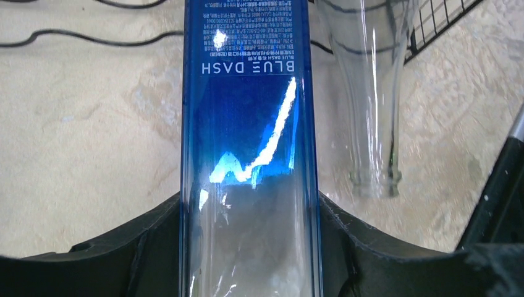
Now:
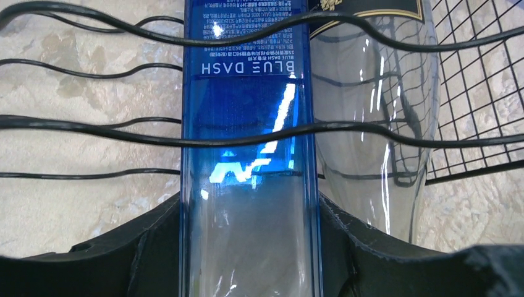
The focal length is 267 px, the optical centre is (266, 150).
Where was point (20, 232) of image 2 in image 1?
[78, 90]
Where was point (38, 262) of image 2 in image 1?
on the gripper
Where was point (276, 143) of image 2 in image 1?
moved
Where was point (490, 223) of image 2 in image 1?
[474, 103]
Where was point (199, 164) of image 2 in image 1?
moved
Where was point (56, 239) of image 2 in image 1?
[106, 97]
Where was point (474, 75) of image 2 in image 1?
out of view
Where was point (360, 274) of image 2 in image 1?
on the gripper
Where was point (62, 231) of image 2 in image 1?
[110, 91]
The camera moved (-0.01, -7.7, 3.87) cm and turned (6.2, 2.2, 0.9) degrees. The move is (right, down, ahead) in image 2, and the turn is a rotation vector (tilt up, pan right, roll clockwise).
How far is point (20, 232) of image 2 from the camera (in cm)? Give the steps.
Match in image 1: (78, 90)
Lens distortion: small
Without the rotation = (78, 90) rotated by (-6.2, -2.2, -0.9) degrees = (65, 122)
Shift in y = 122 - 232 = -110 px
Pixels from centre = 122 - 150 = -28 px
Depth = (focal length * move down - pixels from centre * move ahead) / shift = (267 * (-7.7) - (-28) * 3.87) / (-110) = (-2055.9 - (-108.36)) / (-110) = -1947.54 / (-110) = 17.7 cm
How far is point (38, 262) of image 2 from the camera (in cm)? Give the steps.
Match in image 1: it moves with the camera, so can't triangulate
Estimated depth ~ 4.4 cm
